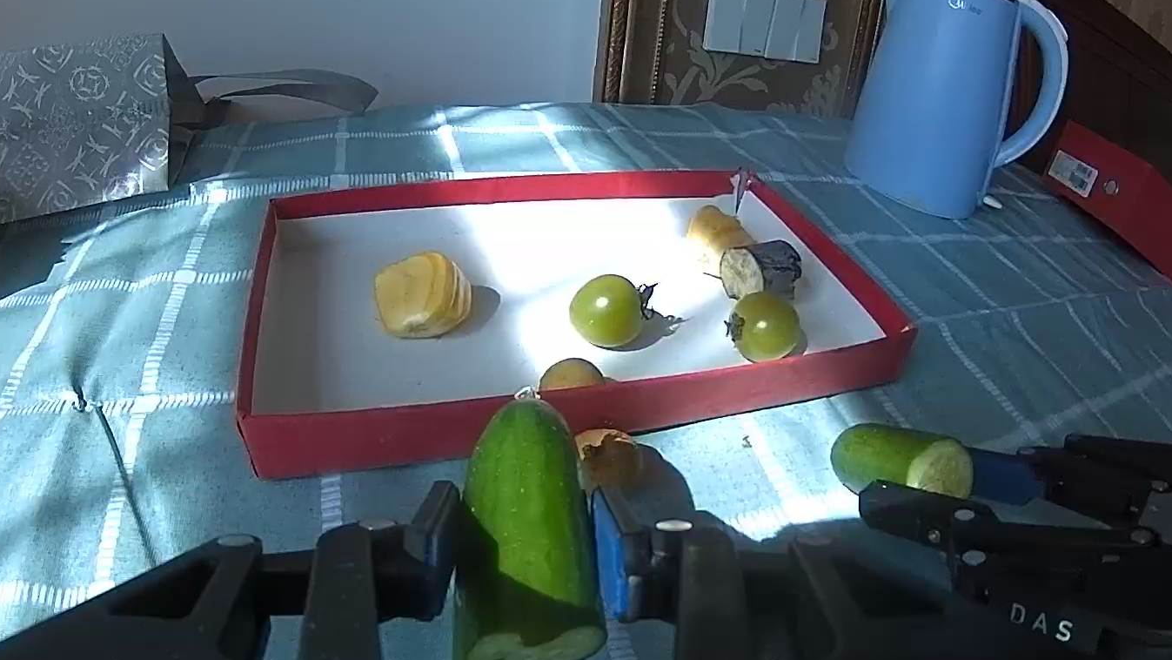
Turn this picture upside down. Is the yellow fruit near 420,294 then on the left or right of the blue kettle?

right

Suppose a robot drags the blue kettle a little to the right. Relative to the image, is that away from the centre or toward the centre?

away from the centre

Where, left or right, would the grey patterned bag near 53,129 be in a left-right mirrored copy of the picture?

right

